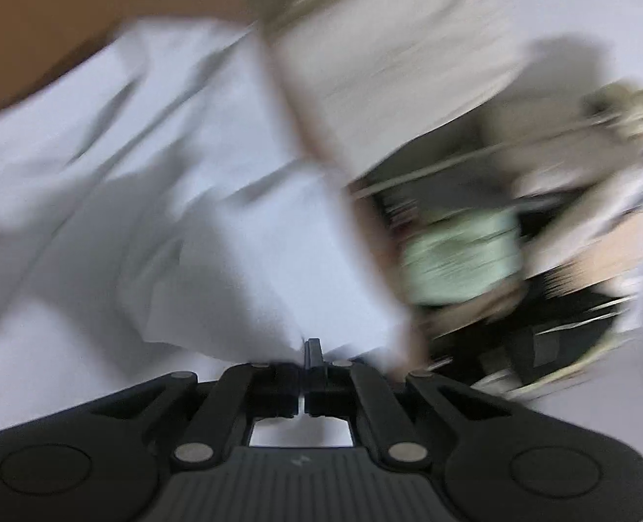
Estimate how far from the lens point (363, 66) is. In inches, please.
29.6 in
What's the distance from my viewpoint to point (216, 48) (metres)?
0.314 m
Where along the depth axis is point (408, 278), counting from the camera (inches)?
55.7 in
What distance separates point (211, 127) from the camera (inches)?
11.4 in
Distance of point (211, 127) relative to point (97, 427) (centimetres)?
27.9 cm
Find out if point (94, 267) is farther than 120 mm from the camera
Yes
